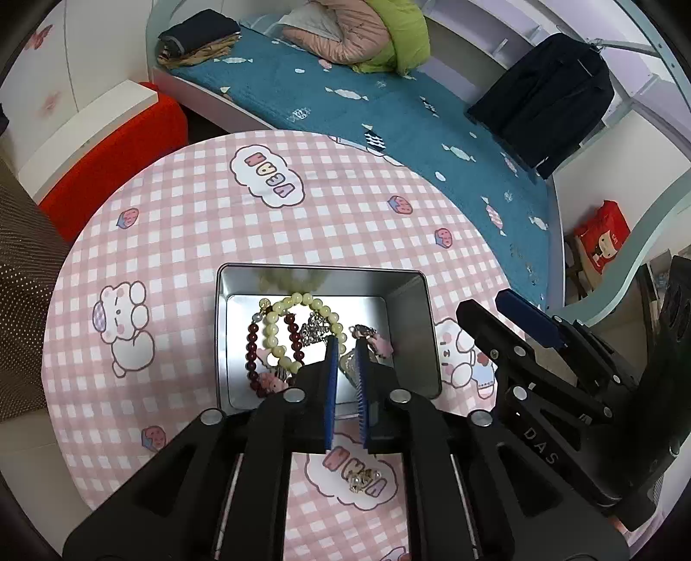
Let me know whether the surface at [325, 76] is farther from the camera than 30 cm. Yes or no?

Yes.

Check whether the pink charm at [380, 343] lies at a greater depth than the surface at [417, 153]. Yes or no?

No.

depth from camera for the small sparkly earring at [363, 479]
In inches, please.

7.2 in.

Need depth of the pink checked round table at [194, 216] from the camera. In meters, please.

0.217 m.

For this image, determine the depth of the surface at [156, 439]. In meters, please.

0.141 m.

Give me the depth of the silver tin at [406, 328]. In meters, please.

0.212 m.

